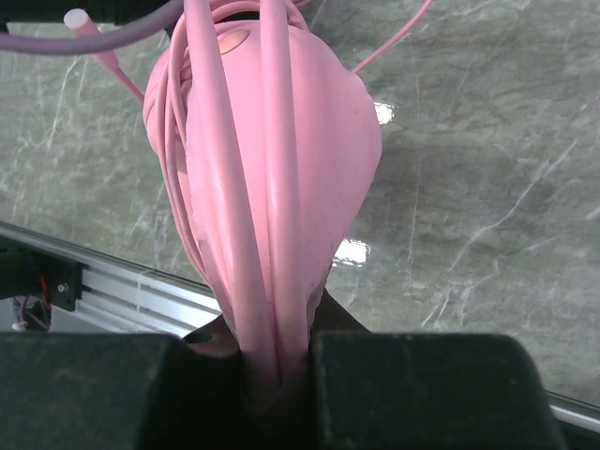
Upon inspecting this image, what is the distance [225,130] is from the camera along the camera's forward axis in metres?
0.071

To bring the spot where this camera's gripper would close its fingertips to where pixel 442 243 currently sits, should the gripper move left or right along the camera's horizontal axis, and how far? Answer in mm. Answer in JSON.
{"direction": "right", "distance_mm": 119}

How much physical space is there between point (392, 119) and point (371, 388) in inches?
12.14

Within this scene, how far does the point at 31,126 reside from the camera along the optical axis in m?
0.502

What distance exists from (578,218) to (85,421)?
0.325m

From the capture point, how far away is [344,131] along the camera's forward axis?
0.096m

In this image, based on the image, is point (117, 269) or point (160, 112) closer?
point (160, 112)

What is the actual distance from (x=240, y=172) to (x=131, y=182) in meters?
0.420

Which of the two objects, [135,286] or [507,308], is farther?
[135,286]

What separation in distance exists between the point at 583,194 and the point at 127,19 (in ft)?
1.109

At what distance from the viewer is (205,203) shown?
7.3cm

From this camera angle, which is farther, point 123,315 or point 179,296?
point 123,315

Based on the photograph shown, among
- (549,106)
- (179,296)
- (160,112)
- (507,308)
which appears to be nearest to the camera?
(160,112)

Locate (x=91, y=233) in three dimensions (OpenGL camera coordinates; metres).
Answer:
(-0.281, -0.014, -0.476)

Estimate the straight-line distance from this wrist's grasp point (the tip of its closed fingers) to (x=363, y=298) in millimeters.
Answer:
207

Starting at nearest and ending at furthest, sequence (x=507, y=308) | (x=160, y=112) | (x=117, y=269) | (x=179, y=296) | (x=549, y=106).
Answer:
(x=160, y=112) → (x=549, y=106) → (x=507, y=308) → (x=179, y=296) → (x=117, y=269)

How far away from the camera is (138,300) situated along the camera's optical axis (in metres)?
0.454

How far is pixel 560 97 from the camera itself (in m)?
0.266

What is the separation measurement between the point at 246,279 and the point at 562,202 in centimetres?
28.9

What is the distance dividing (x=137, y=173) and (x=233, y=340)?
1.360 ft

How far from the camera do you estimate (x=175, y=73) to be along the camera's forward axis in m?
0.137

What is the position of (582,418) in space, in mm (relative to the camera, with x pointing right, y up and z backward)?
(211, -149, -279)

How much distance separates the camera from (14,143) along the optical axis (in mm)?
520

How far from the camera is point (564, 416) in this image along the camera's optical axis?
0.926ft

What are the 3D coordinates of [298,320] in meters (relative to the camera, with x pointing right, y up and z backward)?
(-0.002, -0.018, -0.070)

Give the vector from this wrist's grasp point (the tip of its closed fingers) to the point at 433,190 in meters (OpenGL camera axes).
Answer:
(0.111, 0.045, -0.158)

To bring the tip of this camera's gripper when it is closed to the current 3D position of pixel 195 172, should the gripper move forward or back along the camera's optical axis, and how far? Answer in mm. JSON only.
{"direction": "back", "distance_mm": 72}
